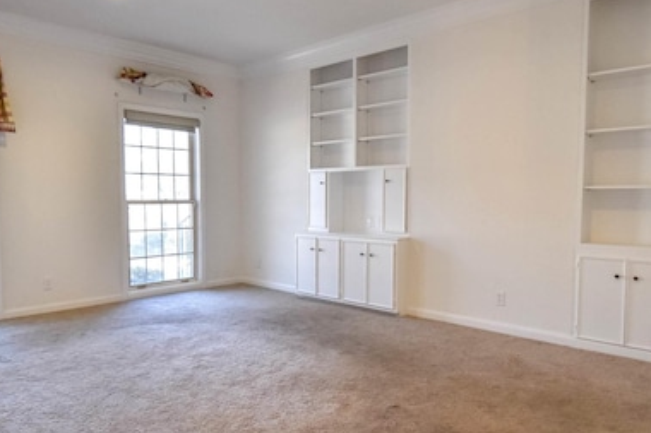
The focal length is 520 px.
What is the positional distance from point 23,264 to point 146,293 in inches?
54.4

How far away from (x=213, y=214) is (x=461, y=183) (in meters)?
3.32

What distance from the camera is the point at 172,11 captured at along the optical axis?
15.8ft

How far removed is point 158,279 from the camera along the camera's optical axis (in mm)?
6253

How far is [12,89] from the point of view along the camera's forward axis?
16.3ft

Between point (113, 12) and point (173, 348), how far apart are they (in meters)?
3.12

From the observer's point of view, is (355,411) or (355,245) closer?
(355,411)

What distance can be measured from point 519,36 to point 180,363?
3.71 metres

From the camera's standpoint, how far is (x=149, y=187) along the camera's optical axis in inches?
241

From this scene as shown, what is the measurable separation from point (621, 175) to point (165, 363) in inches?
145

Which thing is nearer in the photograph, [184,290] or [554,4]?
[554,4]

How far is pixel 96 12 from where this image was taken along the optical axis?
486 cm

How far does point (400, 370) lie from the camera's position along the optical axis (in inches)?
139

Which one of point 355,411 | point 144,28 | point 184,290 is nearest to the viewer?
point 355,411

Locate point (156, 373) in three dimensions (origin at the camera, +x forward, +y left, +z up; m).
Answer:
(3.41, 1.12, -1.05)

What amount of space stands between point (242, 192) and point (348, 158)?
1.80m

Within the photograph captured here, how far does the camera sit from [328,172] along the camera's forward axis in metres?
5.91

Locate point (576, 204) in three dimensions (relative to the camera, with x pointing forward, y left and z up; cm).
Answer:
(408, -193, 9)

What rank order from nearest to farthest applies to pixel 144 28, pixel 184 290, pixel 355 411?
pixel 355 411, pixel 144 28, pixel 184 290

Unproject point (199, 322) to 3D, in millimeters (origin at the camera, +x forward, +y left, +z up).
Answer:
(4808, 1174, -992)

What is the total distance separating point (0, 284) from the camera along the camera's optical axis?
4883 millimetres

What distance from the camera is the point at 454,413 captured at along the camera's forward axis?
281cm

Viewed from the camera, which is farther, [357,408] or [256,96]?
[256,96]
